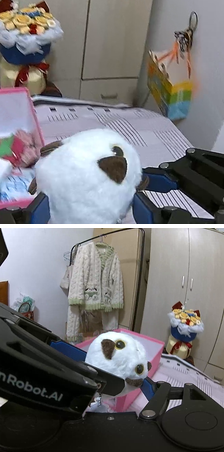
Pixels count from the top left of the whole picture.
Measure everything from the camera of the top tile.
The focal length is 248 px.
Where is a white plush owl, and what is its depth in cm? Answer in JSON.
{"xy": [90, 180], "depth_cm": 13.6}
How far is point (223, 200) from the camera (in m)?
0.132
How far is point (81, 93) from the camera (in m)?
1.298
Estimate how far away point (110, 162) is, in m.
0.139
